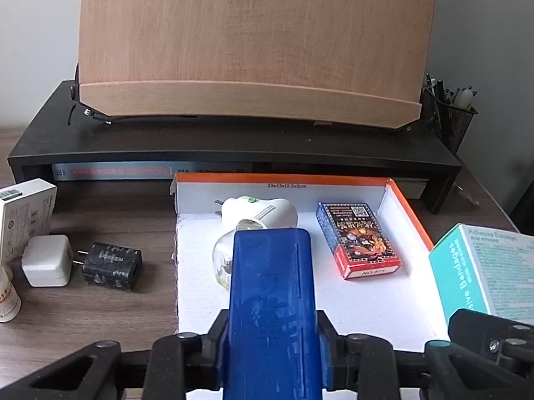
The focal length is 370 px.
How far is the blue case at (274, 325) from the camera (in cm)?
12.5
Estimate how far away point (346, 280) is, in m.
0.334
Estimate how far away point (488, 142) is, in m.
0.642
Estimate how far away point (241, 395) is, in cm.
10.5
